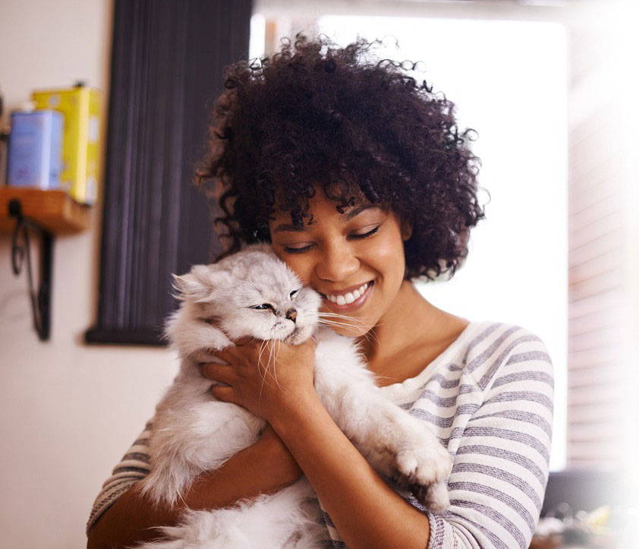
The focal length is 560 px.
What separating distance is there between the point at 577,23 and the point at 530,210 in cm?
91

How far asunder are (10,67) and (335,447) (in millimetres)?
2283

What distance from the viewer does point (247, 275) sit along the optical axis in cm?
130

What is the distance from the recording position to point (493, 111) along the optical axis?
2631mm

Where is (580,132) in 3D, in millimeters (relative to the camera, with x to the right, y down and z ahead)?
(1228, -667, 2645)

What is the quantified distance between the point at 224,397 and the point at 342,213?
1.53 feet

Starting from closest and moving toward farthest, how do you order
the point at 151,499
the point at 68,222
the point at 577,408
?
1. the point at 151,499
2. the point at 68,222
3. the point at 577,408

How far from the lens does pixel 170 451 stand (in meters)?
1.17

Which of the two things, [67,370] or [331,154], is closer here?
[331,154]

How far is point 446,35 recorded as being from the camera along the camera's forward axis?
261cm

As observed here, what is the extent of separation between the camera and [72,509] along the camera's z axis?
2.24 m

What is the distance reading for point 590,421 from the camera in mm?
2568

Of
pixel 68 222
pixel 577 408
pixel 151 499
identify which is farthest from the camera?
pixel 577 408

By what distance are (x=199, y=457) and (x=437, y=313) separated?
0.67 m

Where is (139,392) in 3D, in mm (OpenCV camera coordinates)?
(-737, 481, 2303)

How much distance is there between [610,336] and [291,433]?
2.02m

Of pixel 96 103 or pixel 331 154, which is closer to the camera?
pixel 331 154

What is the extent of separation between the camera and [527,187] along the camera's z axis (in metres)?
2.61

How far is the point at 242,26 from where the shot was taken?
2406 millimetres

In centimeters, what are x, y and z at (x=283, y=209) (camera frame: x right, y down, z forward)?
(-8, -14, 125)

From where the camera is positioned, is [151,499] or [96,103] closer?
[151,499]

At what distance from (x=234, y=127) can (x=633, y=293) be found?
201 centimetres

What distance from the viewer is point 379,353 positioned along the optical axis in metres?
1.41
